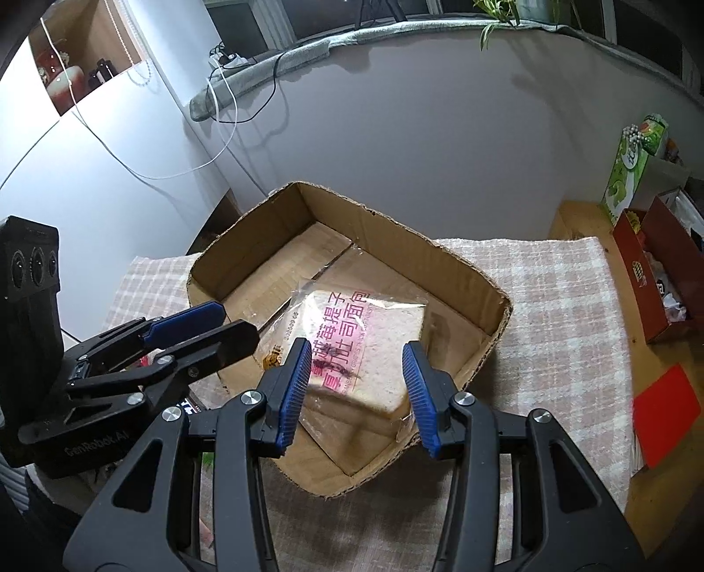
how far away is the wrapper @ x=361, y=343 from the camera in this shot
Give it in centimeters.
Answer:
Around 18 centimeters.
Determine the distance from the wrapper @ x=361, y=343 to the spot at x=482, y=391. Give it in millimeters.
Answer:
Around 99 millimeters.
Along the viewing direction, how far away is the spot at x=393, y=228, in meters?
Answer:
Around 0.21 meters.
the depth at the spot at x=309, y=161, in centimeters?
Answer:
Around 64 centimeters.
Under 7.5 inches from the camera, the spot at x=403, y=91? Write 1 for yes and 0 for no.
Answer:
0
